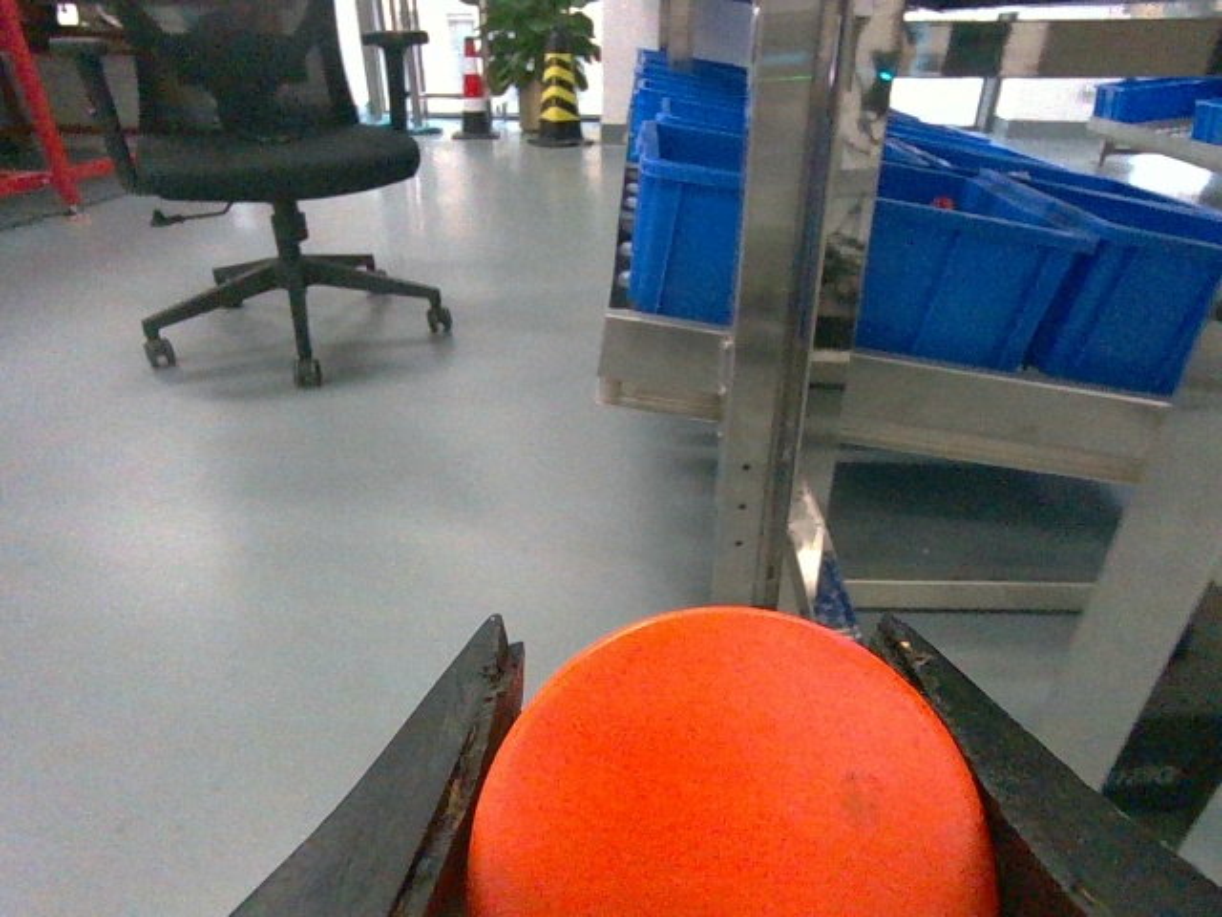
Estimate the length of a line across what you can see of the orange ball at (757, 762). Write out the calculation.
Physical size ≈ 4.3 cm
Opposite edges: (495, 762), (963, 762)
Apparent size = 963 - 495 = 468 px
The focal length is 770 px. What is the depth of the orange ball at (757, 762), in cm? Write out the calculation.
Depth = focal length · physical size / apparent size = 770 · 4.3 / 468 = 7.1 cm
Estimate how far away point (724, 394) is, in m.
0.81
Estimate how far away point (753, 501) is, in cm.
83.4
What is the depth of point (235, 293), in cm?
164.3
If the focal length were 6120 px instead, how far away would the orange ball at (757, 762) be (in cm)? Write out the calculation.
Depth = focal length · physical size / apparent size = 6120 · 4.3 / 468 = 56.2 cm
